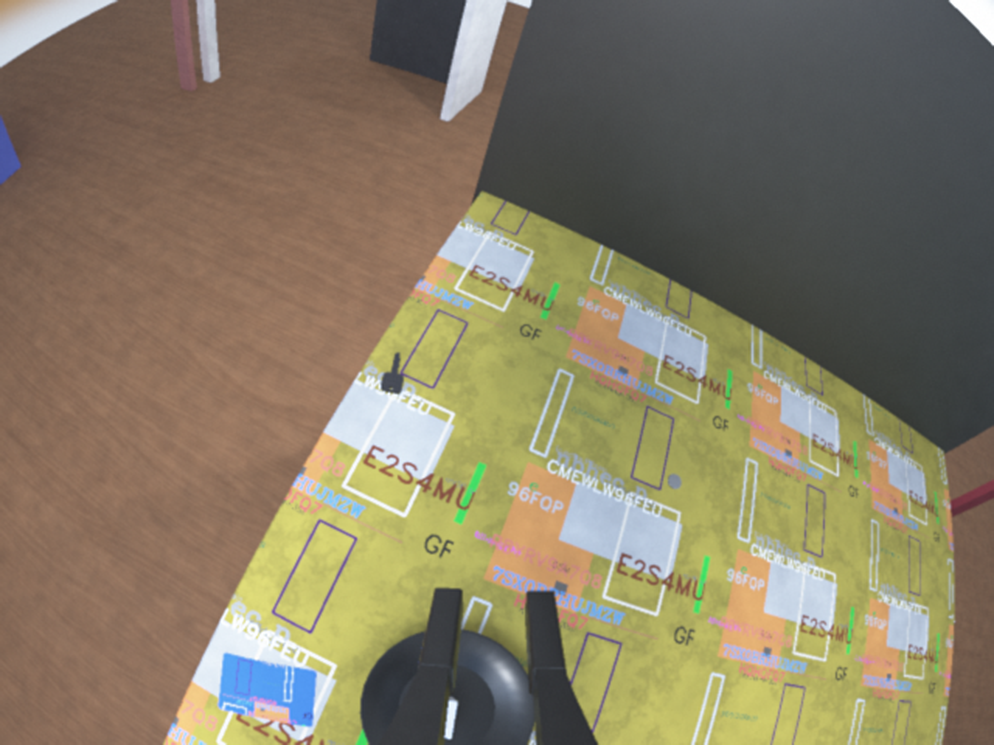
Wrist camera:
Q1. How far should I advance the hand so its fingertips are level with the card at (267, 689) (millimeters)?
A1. 134 mm

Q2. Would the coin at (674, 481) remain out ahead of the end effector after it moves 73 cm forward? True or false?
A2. False

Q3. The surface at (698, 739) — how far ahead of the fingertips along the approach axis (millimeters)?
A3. 169 mm

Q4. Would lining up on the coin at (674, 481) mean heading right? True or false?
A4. True

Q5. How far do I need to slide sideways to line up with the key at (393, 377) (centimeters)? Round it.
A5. Left 11 cm

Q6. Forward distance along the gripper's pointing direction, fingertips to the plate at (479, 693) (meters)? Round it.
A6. 0.18 m

